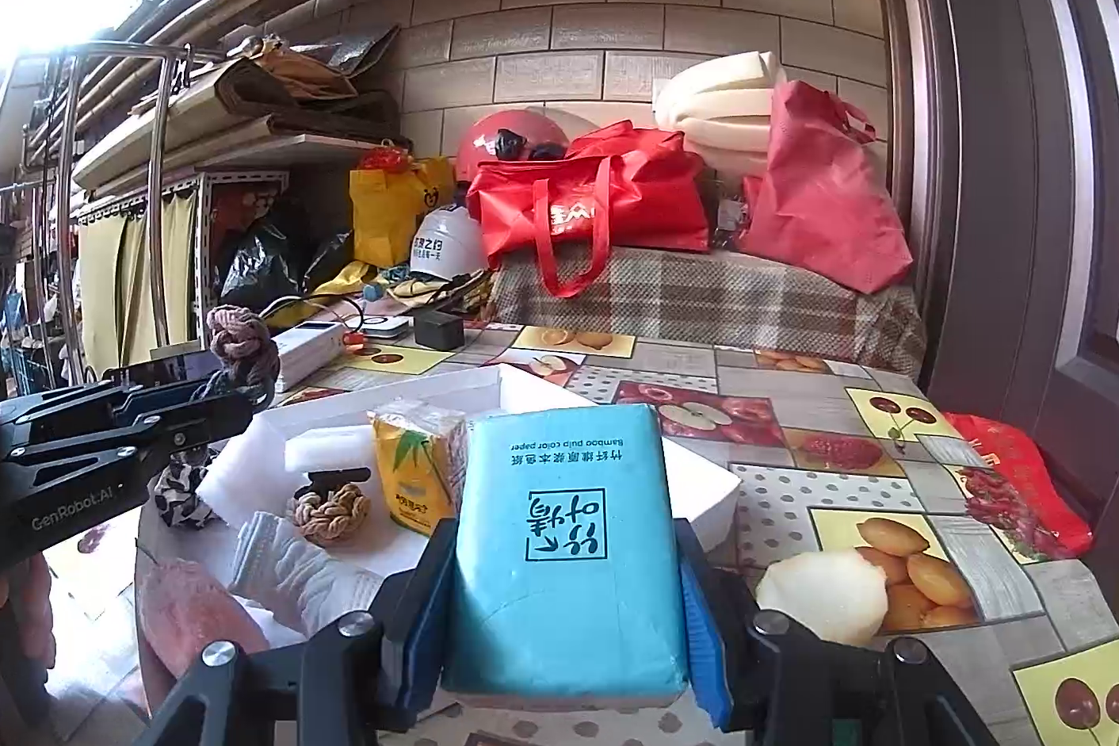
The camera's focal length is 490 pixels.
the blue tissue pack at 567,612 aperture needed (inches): 1.9
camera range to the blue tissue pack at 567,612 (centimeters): 9.1
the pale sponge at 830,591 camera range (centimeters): 19.8
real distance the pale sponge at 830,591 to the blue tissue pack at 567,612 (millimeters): 174
